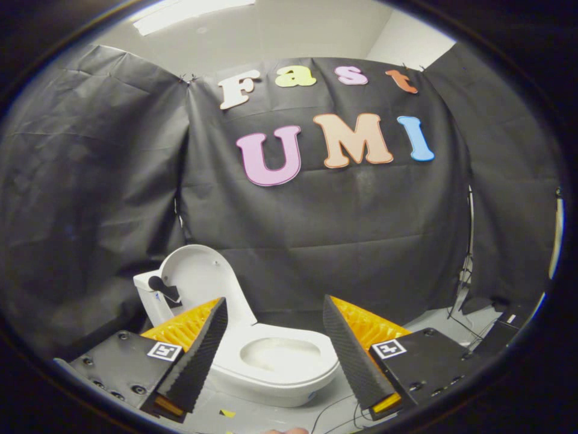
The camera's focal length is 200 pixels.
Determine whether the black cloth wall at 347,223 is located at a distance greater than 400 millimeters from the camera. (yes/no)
Yes.
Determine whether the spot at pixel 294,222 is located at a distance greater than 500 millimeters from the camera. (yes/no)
Yes.
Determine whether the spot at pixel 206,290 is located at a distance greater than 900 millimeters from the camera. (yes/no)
No.
